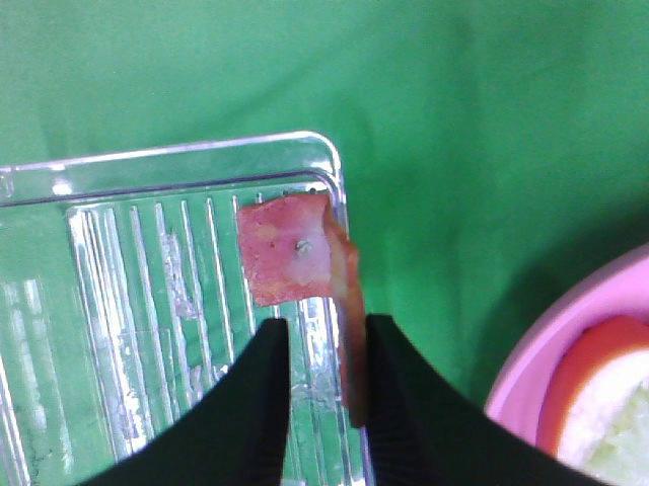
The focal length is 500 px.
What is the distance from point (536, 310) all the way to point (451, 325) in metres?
0.032

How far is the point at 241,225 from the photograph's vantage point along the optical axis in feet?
0.657

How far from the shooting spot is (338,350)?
20.6cm

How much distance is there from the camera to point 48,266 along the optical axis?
22.1 cm

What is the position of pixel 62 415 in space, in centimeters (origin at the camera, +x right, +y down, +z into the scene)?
(-12.0, 9.0, 23.3)

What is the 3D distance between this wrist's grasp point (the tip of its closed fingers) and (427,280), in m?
0.085

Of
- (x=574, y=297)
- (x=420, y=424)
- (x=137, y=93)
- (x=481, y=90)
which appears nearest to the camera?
(x=420, y=424)

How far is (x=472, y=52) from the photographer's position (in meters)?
0.179

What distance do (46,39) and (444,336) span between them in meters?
0.199

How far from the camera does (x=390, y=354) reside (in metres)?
0.096

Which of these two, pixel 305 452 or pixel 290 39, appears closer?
pixel 290 39

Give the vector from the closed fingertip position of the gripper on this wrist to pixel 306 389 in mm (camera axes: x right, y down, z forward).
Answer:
(-7, 39, 91)

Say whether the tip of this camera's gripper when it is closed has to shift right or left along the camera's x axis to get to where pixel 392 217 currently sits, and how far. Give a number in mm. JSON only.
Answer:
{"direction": "right", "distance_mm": 27}

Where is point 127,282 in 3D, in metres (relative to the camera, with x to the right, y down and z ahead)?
(-0.084, 0.027, 0.216)

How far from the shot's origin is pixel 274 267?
0.659 feet

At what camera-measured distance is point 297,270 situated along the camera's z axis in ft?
0.662

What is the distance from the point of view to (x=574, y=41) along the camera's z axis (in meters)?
0.173

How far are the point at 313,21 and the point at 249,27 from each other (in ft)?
0.080

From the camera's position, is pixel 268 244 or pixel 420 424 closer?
pixel 420 424

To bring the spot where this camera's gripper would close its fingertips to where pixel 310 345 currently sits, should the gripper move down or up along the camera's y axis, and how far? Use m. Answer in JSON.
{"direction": "down", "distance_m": 0.020}

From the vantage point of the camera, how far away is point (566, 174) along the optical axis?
0.180 m

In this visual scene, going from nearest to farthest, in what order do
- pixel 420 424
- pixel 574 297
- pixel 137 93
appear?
pixel 420 424, pixel 574 297, pixel 137 93

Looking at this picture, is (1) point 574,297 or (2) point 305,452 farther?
(2) point 305,452

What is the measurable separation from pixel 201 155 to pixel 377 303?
9.2cm

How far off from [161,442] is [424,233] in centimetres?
13.9

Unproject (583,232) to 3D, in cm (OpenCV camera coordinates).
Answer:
(9.4, 0.4, 18.3)

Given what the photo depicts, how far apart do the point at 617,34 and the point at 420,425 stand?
0.523 feet
